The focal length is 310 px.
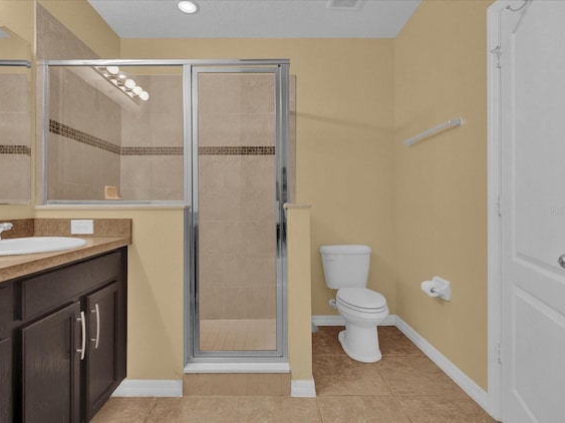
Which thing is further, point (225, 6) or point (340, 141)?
point (340, 141)

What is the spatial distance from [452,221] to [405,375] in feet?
3.29

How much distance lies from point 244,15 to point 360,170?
156 cm

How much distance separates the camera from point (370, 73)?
2800mm

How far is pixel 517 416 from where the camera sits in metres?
1.45

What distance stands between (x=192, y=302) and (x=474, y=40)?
2.14m

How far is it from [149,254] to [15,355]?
819 mm

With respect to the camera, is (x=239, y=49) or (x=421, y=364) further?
(x=239, y=49)

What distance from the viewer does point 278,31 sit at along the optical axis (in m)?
2.64

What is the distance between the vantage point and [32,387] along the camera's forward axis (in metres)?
1.02

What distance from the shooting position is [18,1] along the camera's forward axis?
1590mm

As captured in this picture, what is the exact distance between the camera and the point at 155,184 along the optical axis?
1880mm

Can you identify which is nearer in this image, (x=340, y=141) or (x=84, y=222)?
(x=84, y=222)

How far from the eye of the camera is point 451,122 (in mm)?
1887

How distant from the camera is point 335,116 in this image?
2779mm

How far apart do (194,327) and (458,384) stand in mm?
1576

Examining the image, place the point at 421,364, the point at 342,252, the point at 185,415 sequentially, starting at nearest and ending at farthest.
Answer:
the point at 185,415, the point at 421,364, the point at 342,252

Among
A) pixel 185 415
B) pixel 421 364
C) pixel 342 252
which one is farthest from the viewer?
pixel 342 252

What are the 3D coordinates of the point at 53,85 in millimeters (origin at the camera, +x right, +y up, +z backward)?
(-1352, 744, -1795)

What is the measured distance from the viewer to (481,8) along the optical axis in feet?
5.60

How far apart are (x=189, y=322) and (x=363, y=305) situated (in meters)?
1.11

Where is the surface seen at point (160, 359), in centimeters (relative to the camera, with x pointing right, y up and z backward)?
(-69, -84, -175)

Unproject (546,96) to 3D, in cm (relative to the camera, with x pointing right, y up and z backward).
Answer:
(100, 44, -124)
